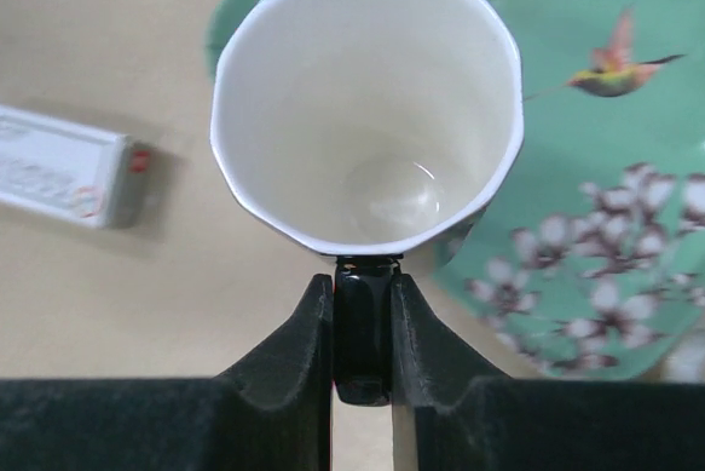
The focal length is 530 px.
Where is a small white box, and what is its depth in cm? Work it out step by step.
Position in the image: (59, 167)
Edge pixels: (36, 210), (58, 119)
Span in pixels = sqrt((58 - 36)**2 + (210 - 119)**2) = 94 px
Actual span ~ 5.4 cm
Depth = focal length * actual span / span in pixels = 530 * 5.4 / 94 = 30.4 cm
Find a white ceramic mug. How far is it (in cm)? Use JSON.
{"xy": [369, 113], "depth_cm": 17.1}
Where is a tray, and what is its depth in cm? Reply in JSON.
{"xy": [664, 173], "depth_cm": 27.6}
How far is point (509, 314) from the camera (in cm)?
28.5
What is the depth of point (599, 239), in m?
0.280
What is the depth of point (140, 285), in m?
0.323
